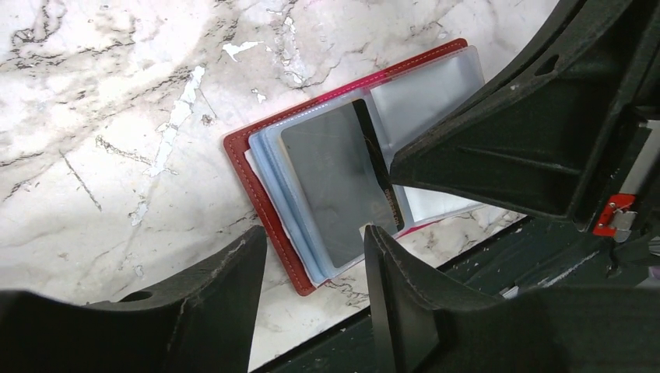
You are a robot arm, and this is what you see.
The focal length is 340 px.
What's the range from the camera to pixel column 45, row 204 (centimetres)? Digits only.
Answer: 15.4
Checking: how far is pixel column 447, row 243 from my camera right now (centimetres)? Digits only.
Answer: 24.5
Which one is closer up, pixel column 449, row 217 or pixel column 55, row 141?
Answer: pixel column 55, row 141
